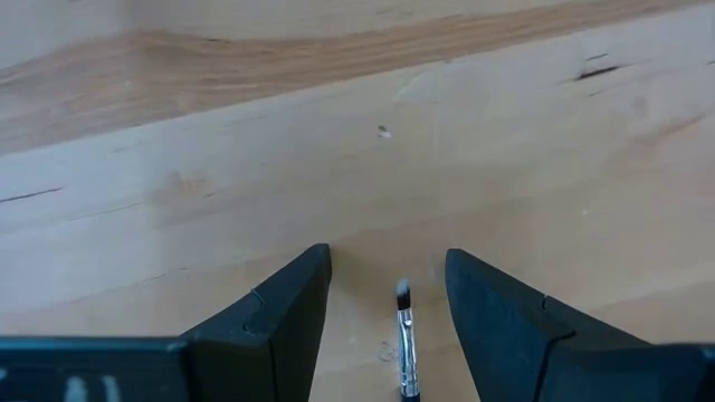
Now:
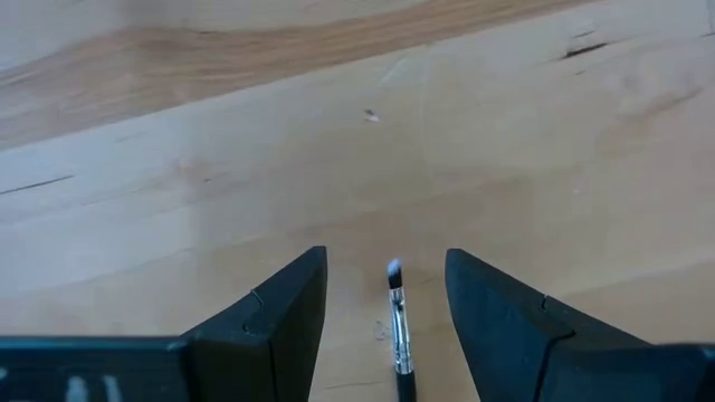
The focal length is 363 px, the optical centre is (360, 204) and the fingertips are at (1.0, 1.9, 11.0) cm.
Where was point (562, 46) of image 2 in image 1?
[575, 68]
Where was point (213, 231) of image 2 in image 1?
[212, 249]
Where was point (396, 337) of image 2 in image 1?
[402, 358]
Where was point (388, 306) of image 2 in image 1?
[395, 327]
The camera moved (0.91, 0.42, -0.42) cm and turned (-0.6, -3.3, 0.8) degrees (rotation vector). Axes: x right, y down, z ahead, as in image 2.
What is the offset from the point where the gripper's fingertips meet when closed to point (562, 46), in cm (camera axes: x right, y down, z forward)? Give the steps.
Same point in image 1: (575, 68)
Lens distortion: small
Without the rotation = (575, 68) rotated by (0.6, 3.3, -0.8) degrees = (603, 55)
Shift in x = 603 - 562 = 41 px
Pixels from centre = 603 - 360 = 243 px
Depth = (focal length * move right - pixels from centre * move ahead) / shift = (363 * 0.91 - 243 * (-0.42)) / 41 = (330.33 - (-102.06)) / 41 = 432.39 / 41 = 10.5 cm
Right of the camera = (x - centre x) * depth / focal length = (562 - 360) * 10.5 / 363 = 5.8 cm
Down from the camera = (y - centre y) * depth / focal length = (46 - 204) * 10.5 / 363 = -4.6 cm
From the fingertips = (right, down, depth) - fingertips = (5.8, -4.6, 10.5) - (1.0, 1.9, 11.0) = (4.8, -6.5, -0.5) cm
Between the fingers? no
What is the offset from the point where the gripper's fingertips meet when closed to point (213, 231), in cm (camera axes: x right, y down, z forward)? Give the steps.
Same point in image 1: (212, 249)
Lens distortion: small
Without the rotation = (212, 249) rotated by (0.6, 3.3, -0.8) degrees = (237, 246)
Shift in x = 237 - 213 = 24 px
Pixels from centre = 237 - 360 = -123 px
Depth = (focal length * move right - pixels from centre * move ahead) / shift = (363 * 0.91 - (-123) * (-0.42)) / 24 = (330.33 - 51.66) / 24 = 278.67 / 24 = 11.6 cm
Right of the camera = (x - centre x) * depth / focal length = (213 - 360) * 11.6 / 363 = -4.7 cm
Down from the camera = (y - centre y) * depth / focal length = (231 - 204) * 11.6 / 363 = 0.9 cm
From the fingertips = (right, down, depth) - fingertips = (-4.7, 0.9, 11.6) - (1.0, 1.9, 11.0) = (-5.7, -1.0, 0.6) cm
Between the fingers? no
